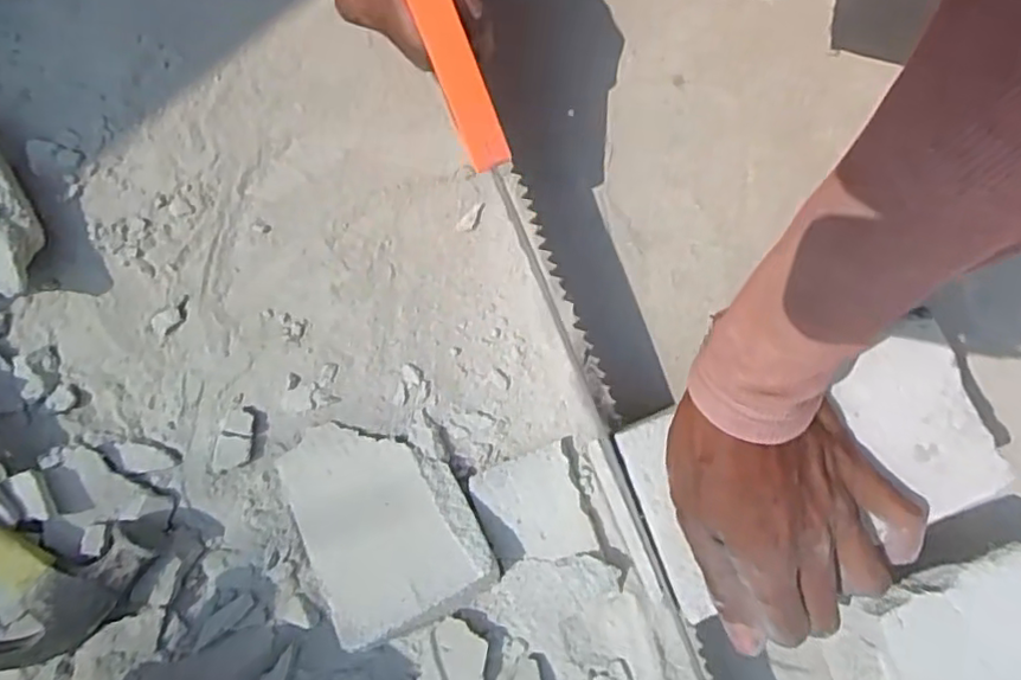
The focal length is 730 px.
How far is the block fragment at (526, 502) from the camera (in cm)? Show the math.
Endpoints: (521, 455), (555, 559)
True size ≈ 7.0 cm
Size in pixels = √((555 - 521)² + (559 - 455)²) = 109 px
Distance = focal length × true size / size in pixels = 730 × 7.0 / 109 = 46.9 cm
